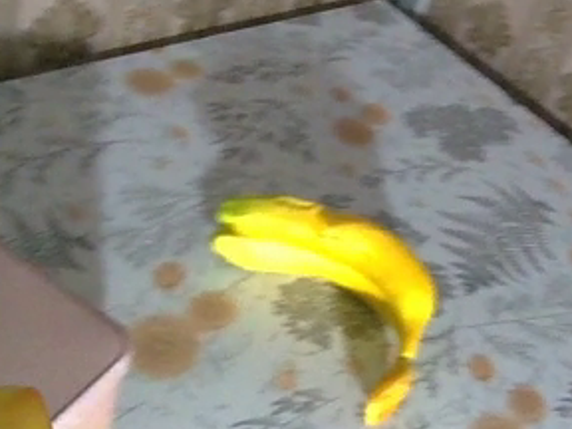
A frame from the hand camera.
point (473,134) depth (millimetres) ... 738
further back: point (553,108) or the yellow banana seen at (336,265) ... point (553,108)
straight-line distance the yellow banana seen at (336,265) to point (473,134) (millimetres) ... 280
